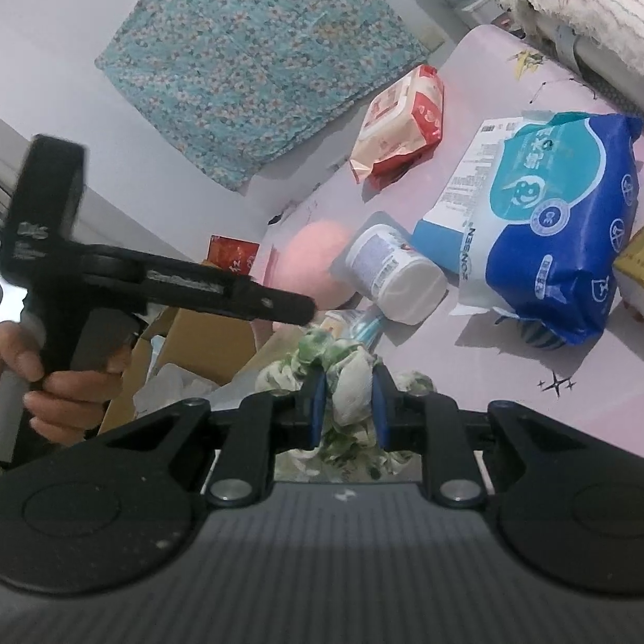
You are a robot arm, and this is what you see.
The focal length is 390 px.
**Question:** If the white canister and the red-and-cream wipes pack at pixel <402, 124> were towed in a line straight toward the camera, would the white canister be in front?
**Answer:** yes

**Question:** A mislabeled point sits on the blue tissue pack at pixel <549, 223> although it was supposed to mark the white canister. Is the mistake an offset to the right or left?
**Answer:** right

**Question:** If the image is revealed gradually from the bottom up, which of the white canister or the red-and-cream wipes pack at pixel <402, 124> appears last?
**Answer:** the red-and-cream wipes pack

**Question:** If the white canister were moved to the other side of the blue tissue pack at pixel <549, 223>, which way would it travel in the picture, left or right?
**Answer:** right

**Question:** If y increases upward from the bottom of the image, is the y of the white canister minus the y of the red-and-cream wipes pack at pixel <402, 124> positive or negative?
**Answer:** negative

